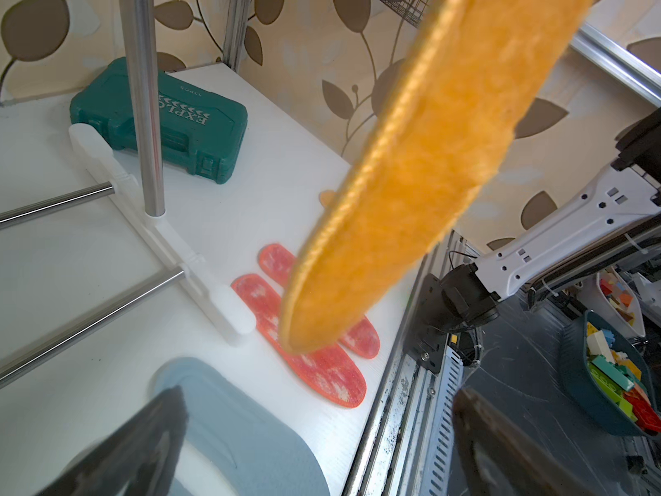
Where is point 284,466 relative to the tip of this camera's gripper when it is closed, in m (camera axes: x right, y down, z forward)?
(-0.050, 0.186, 0.223)

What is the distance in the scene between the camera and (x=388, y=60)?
0.632m

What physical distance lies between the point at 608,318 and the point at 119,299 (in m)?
1.082

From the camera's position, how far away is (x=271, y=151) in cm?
61.9

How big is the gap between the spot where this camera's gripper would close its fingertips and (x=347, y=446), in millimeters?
327

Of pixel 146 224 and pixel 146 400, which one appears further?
pixel 146 224

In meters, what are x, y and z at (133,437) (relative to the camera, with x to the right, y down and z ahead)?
(-0.051, 0.045, 0.069)

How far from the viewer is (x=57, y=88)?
473 millimetres

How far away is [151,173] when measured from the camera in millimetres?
319

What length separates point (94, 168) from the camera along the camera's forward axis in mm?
378

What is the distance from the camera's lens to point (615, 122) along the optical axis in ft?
1.728

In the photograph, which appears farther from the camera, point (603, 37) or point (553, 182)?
point (553, 182)

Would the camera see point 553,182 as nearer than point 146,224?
No

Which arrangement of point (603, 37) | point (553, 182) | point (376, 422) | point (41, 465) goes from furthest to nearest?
point (553, 182)
point (603, 37)
point (376, 422)
point (41, 465)

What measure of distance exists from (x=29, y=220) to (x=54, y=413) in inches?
9.06

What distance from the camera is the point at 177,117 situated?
0.472 metres

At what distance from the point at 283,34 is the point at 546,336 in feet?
3.111

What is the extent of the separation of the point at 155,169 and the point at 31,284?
7.37 inches

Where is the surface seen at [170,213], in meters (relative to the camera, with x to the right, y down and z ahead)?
(-0.254, -0.051, 0.428)

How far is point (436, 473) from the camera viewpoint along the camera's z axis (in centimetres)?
38.6

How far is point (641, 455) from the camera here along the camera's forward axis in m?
0.571

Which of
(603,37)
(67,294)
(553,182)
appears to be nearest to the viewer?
(67,294)

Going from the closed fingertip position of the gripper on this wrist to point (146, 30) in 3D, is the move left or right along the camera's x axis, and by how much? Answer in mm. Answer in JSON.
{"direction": "left", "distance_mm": 149}

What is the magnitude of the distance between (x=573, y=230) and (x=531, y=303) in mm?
444

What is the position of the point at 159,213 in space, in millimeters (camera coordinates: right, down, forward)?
(-234, -44, 367)

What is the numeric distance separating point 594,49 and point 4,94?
957 millimetres

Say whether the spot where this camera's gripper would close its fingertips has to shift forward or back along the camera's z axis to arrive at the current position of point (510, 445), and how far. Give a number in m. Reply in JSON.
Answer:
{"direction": "back", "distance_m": 0.025}
